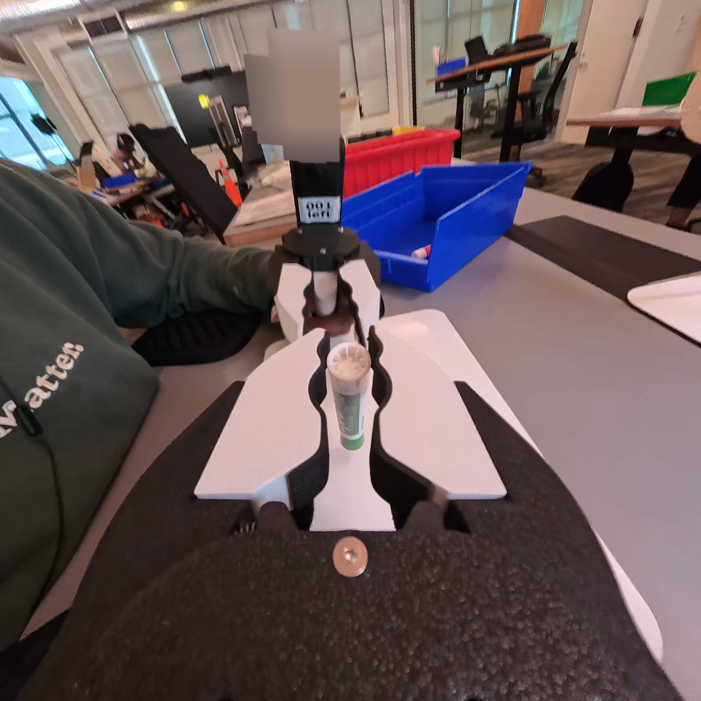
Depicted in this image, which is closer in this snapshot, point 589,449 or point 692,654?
point 692,654

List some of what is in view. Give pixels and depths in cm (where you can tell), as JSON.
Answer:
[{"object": "black mat", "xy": [606, 250], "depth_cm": 42.3}, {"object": "whiteboard", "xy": [417, 333], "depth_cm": 35.0}, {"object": "red-capped marker", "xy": [421, 251]}, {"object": "red bin", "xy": [398, 155], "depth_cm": 75.7}]

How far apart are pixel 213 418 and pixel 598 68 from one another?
241.45 inches

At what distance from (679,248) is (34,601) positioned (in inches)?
29.30

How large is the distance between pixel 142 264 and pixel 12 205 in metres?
0.121

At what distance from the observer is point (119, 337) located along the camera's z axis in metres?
0.325

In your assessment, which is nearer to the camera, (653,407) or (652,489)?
(652,489)

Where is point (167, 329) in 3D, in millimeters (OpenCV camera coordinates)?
(-262, -30, 422)

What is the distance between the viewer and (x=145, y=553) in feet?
0.175

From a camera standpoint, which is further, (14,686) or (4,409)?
(4,409)

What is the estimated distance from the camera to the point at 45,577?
0.199 meters

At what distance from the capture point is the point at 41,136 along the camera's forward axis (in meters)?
4.456

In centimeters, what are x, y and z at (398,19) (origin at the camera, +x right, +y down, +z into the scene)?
(77.4, -538.1, 477.7)

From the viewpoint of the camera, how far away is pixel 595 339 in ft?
0.965

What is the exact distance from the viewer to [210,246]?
1.377 ft

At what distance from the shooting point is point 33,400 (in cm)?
21.6

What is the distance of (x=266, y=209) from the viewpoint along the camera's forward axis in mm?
876

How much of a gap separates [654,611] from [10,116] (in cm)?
741.0
